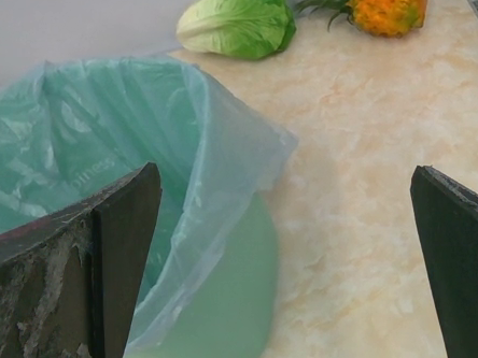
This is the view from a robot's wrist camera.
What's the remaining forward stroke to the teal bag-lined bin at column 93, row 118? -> 17.7 cm
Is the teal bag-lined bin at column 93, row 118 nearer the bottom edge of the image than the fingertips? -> no
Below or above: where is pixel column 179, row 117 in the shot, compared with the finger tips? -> above
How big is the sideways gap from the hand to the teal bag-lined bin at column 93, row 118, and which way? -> 17.4 cm to the left
